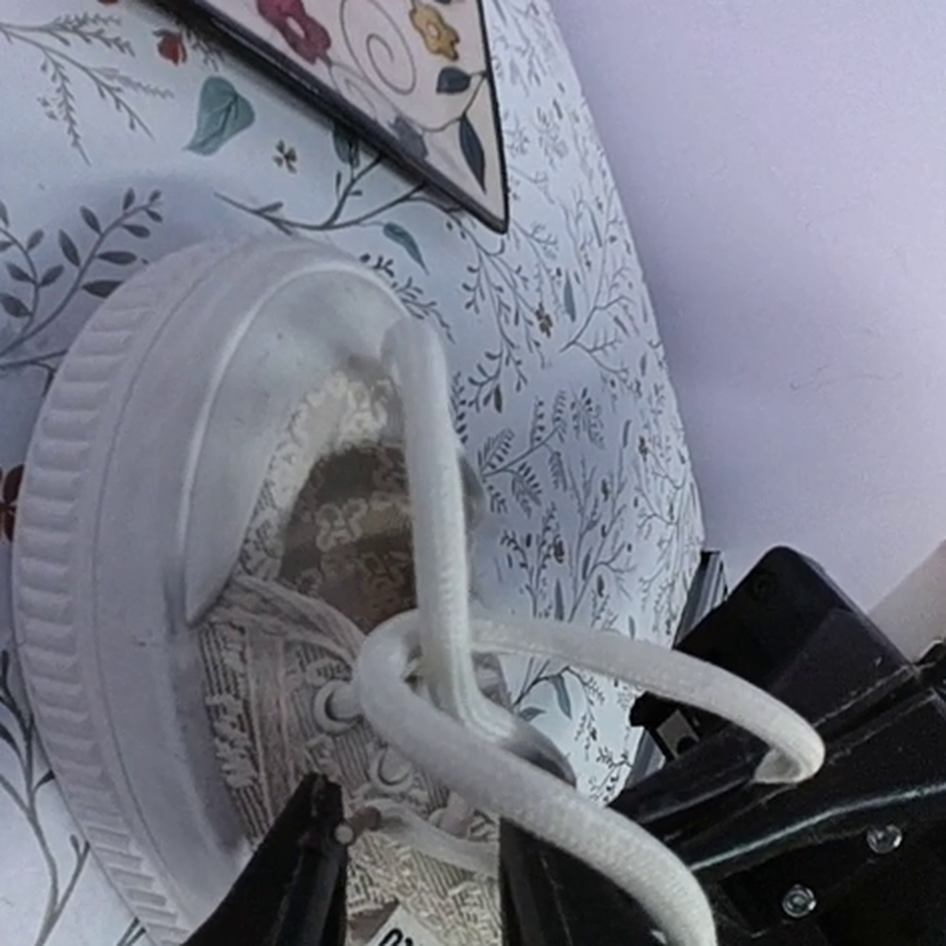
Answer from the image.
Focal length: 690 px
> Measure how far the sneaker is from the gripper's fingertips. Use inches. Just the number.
2
